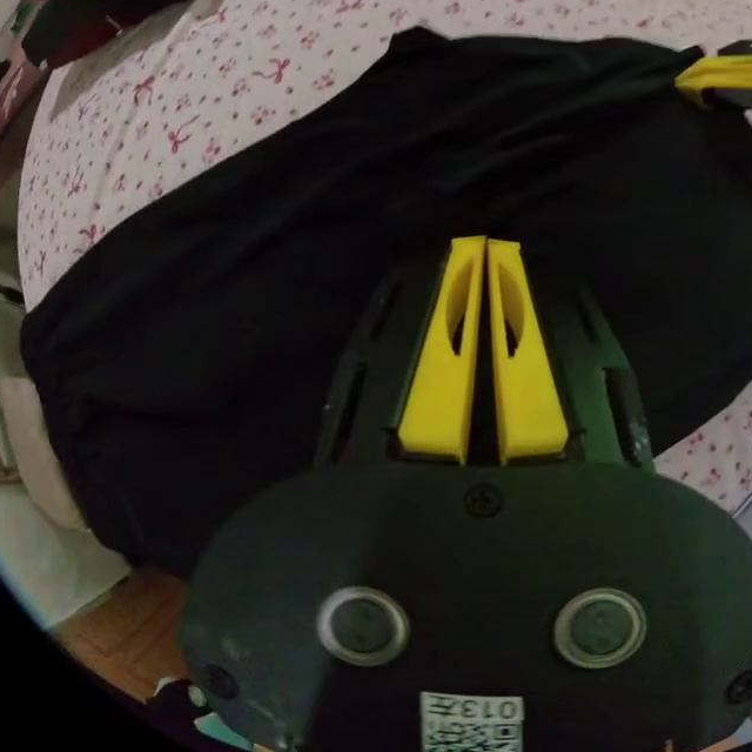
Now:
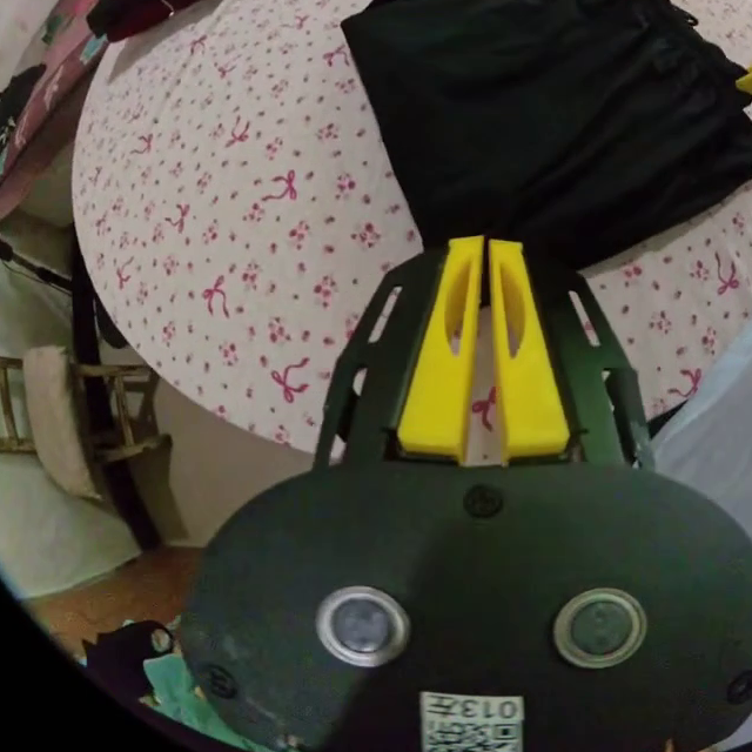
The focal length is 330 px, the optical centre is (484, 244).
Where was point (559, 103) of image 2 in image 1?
[645, 252]
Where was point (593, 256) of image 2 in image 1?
[665, 442]
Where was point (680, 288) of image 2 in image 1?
[729, 442]
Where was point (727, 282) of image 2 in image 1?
out of view
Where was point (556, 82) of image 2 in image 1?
[641, 218]
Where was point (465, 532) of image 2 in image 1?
on the gripper
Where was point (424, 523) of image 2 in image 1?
on the gripper
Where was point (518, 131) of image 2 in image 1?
[601, 300]
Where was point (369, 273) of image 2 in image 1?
hidden
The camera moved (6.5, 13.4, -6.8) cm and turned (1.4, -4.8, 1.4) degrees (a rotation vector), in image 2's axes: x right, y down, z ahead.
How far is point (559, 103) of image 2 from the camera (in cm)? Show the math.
Match in image 1: (645, 252)
Lens distortion: too large to triangulate
Estimated depth: about 27.7 cm
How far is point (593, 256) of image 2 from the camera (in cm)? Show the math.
Match in image 1: (665, 442)
Lens distortion: too large to triangulate
Estimated depth: about 24.4 cm
